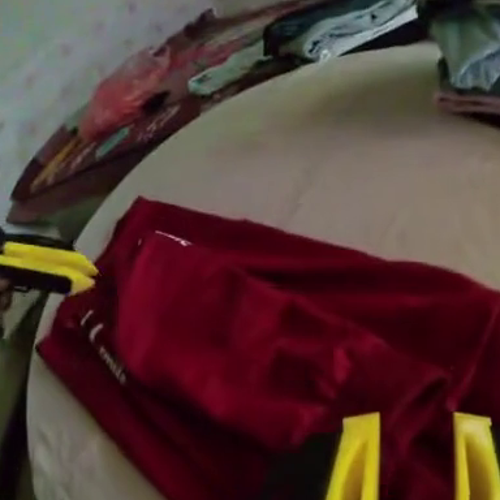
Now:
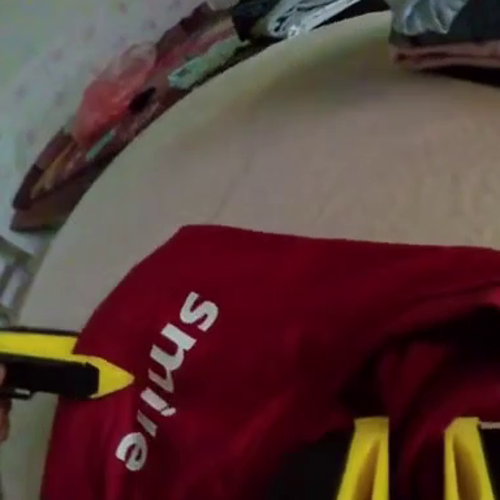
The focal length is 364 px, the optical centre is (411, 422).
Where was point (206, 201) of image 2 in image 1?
[271, 205]
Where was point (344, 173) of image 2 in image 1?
[403, 196]
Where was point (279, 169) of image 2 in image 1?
[341, 186]
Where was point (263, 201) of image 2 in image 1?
[332, 211]
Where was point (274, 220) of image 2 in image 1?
[345, 228]
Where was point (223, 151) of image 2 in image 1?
[278, 163]
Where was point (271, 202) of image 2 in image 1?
[340, 212]
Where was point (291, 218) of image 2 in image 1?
[361, 227]
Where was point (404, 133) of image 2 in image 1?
[448, 167]
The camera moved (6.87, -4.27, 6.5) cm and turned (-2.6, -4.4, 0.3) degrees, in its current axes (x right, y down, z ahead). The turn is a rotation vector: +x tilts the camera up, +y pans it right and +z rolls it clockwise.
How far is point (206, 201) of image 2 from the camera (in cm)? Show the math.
Same point in image 1: (271, 205)
Lens distortion: too large to triangulate
Estimated depth: about 28.6 cm
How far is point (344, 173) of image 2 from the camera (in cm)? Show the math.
Same point in image 1: (403, 196)
Lens distortion: too large to triangulate
Estimated depth: about 24.8 cm
